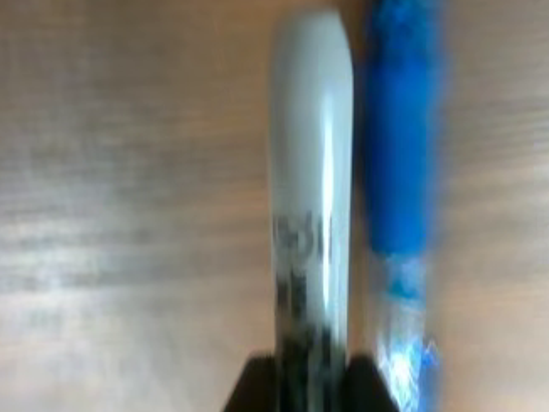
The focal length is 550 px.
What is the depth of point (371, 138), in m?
0.115
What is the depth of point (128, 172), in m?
0.119
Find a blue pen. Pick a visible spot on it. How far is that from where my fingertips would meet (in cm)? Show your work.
Where the fingertips would meet: at (314, 384), depth ~ 9.5 cm
Blue pen: at (403, 95), depth ~ 10.8 cm
Ahead = object depth - fingertip depth = 10.8 - 9.5 = 1.3 cm
Right of the fingertips ~ 1.7 cm
Down from the fingertips ~ -5.3 cm
Total distance = sqrt(ahead**2 + right**2 + down**2) = sqrt(1.3**2 + 1.7**2 + (-5.3)**2) = 5.7 cm
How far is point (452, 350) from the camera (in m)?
0.156
